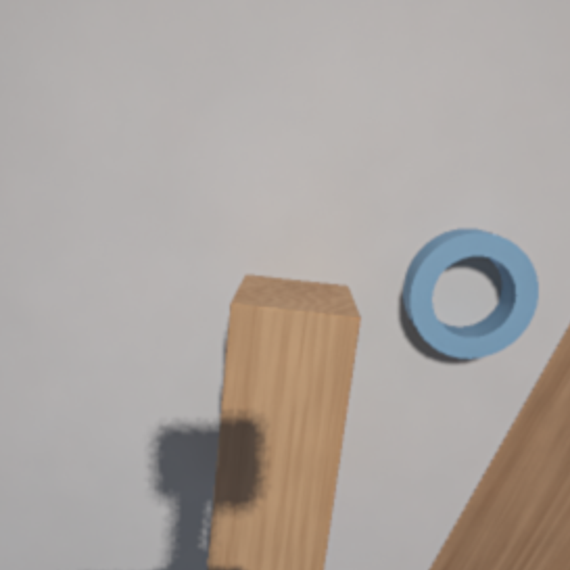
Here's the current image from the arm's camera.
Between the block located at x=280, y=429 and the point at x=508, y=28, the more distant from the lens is the point at x=508, y=28.
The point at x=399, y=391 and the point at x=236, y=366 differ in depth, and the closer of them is the point at x=236, y=366.
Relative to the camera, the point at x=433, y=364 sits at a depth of 28.1 cm.
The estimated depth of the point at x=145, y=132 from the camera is 26.8 cm.
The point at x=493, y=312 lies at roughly 27.4 cm from the camera.
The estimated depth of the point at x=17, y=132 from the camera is 27.0 cm.
